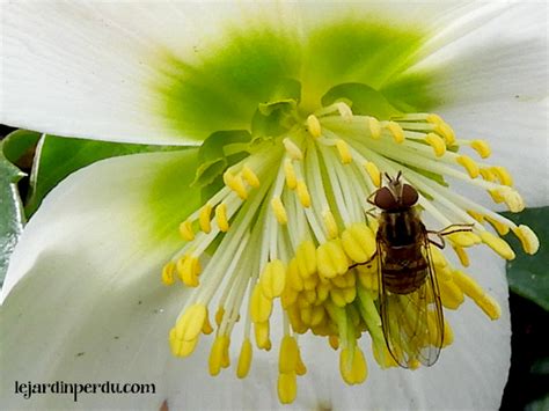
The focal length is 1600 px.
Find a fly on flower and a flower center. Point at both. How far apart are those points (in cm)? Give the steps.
Fly on flower: pixel (408, 276), depth ≈ 9.3 cm
Flower center: pixel (326, 235), depth ≈ 9.5 cm
Difference in the image plane ≈ 0.5 cm
Depth difference = 9.5 − 9.3 = 0.2 cm
Distance = √(difference in the image plane² + depth difference²) = √(0.5² + 0.2²) = 0.5 cm
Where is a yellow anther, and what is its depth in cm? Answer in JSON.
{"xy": [477, 294], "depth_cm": 9.6}
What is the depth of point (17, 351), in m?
0.095
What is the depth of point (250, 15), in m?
0.093
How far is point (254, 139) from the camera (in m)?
0.097
